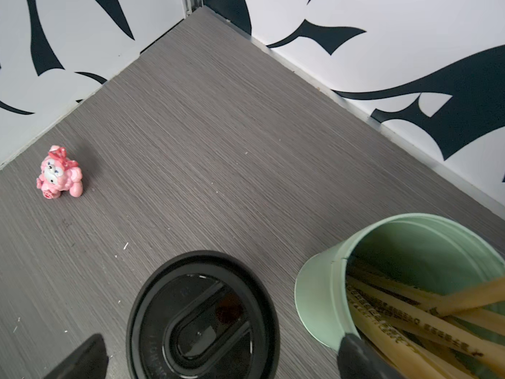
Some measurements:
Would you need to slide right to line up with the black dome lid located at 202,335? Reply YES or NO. NO
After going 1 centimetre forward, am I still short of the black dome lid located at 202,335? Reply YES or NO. YES
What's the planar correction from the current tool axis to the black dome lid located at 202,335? left by 1.4 cm, down by 2.9 cm
